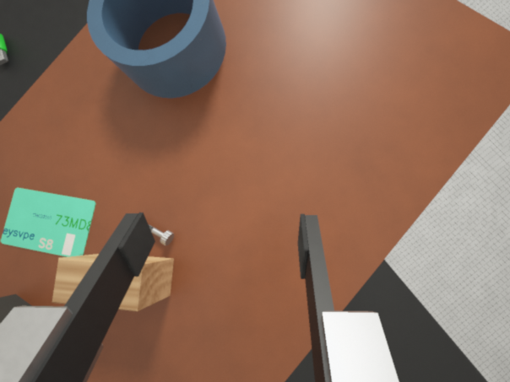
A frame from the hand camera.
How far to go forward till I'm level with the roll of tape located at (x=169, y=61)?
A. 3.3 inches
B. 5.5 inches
B.
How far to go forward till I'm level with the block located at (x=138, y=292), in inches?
0.6 inches
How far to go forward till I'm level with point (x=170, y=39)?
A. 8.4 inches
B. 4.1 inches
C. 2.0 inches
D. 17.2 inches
A.
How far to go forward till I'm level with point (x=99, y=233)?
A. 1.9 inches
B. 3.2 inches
B.
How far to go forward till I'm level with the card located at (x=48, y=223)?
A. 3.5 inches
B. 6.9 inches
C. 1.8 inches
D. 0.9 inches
A.
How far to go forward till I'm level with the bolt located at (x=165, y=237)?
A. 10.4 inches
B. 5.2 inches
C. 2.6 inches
C.
